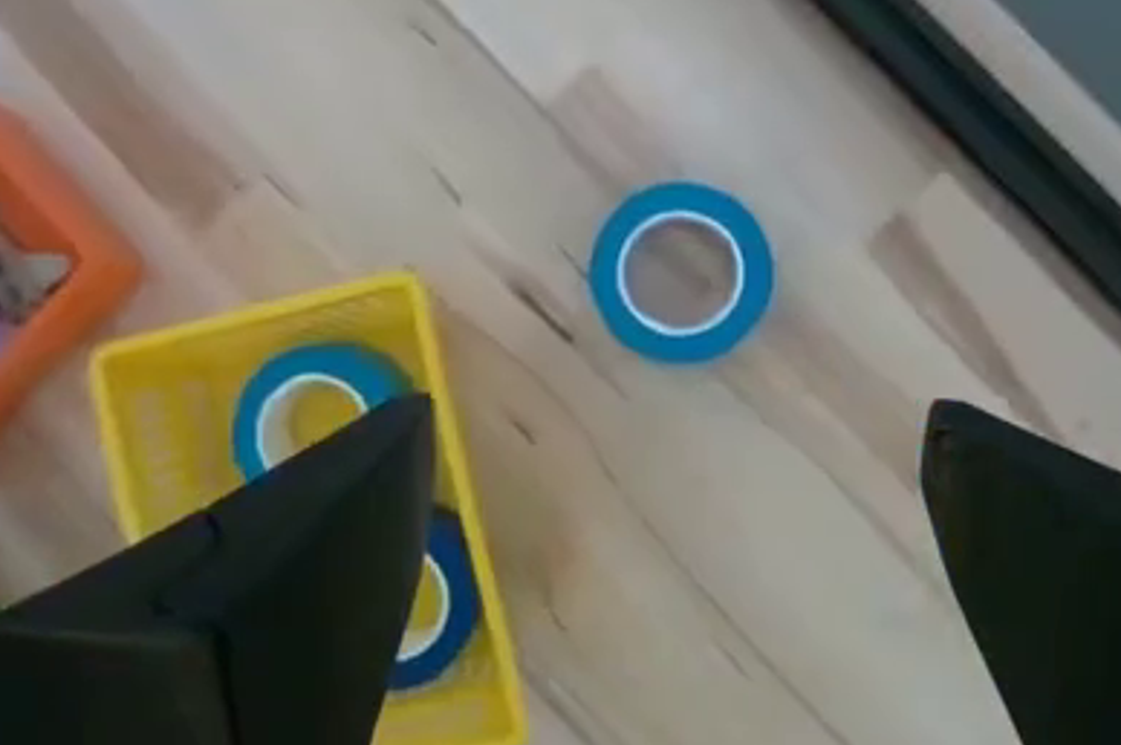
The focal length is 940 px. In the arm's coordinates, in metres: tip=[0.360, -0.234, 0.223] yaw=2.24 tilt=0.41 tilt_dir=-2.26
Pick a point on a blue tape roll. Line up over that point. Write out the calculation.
Blue tape roll: pixel (680, 200)
Spot straight below the gripper: (680, 356)
Gap right in the picture ~ 0.000 m
Gap up in the picture ~ 0.052 m
Picture right, in the arm's axes = (cos(yaw), sin(yaw)) = (cos(2.24), sin(2.24)) = (-0.620, 0.784)
Picture up, in the arm's axes = (-sin(yaw), cos(yaw)) = (-0.784, -0.620)
Move = gap right * picture right + gap up * picture up = 0.000 * (-0.620, 0.784) + 0.052 * (-0.784, -0.620) = (-0.041, -0.032) m
Goal = tip + move = (0.360, -0.234) + (-0.041, -0.032) = (0.319, -0.266) m
Distance to move = sqrt((-0.041)**2 + (-0.032)**2) = 0.052 m
Already lined up (within 0.02 m)? 0.052 >= 0.02, so no
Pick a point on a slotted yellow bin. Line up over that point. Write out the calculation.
Slotted yellow bin: pixel (171, 373)
Spot straight below the gripper: (680, 356)
Gap right in the picture ~ -0.176 m
Gap up in the picture ~ -0.008 m
Picture right, in the arm's axes = (cos(yaw), sin(yaw)) = (cos(2.24), sin(2.24)) = (-0.620, 0.784)
Picture up, in the arm's axes = (-sin(yaw), cos(yaw)) = (-0.784, -0.620)
Move = gap right * picture right + gap up * picture up = -0.176 * (-0.620, 0.784) + (-0.008) * (-0.784, -0.620) = (0.115, -0.133) m
Goal = tip + move = (0.360, -0.234) + (0.115, -0.133) = (0.475, -0.367) m
Distance to move = sqrt(0.115**2 + (-0.133)**2) = 0.176 m
Already lined up (within 0.02 m)? 0.176 >= 0.02, so no
